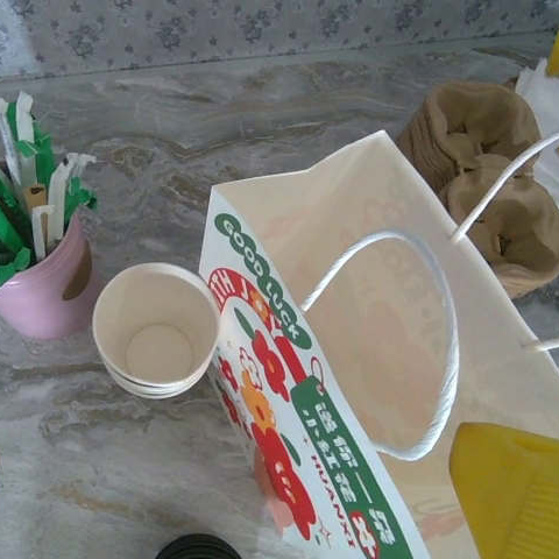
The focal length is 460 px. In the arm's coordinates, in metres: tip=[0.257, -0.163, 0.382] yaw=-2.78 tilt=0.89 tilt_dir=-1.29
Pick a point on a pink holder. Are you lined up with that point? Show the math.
Pink holder: pixel (47, 302)
Where the gripper would land if lowered vertically: (178, 486)
Offset right in the picture ≈ -0.119 m
Offset up in the picture ≈ 0.139 m
Picture right, in the arm's axes = (cos(yaw), sin(yaw)) = (cos(-2.78), sin(-2.78)) = (-0.935, -0.354)
Picture up, in the arm's axes = (-sin(yaw), cos(yaw)) = (0.354, -0.935)
Move = offset right × picture right + offset up × picture up = -0.119 × (-0.935, -0.354) + 0.139 × (0.354, -0.935) = (0.160, -0.088) m
Goal = tip + move = (0.257, -0.163) + (0.160, -0.088) = (0.417, -0.251) m
Length of the move = √(0.160² + (-0.088)²) = 0.183 m
Lined up (within 0.02 m)? 0.183 ≥ 0.02, so no
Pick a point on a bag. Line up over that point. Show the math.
Bag: pixel (398, 296)
Where the gripper would land if lowered vertically: (178, 486)
Offset right in the picture ≈ 0.138 m
Offset up in the picture ≈ 0.114 m
Picture right, in the arm's axes = (cos(yaw), sin(yaw)) = (cos(-2.78), sin(-2.78)) = (-0.935, -0.354)
Picture up, in the arm's axes = (-sin(yaw), cos(yaw)) = (0.354, -0.935)
Move = offset right × picture right + offset up × picture up = 0.138 × (-0.935, -0.354) + 0.114 × (0.354, -0.935) = (-0.089, -0.155) m
Goal = tip + move = (0.257, -0.163) + (-0.089, -0.155) = (0.168, -0.318) m
Length of the move = √((-0.089)² + (-0.155)²) = 0.179 m
Lined up already (within 0.02 m)? 0.179 ≥ 0.02, so no
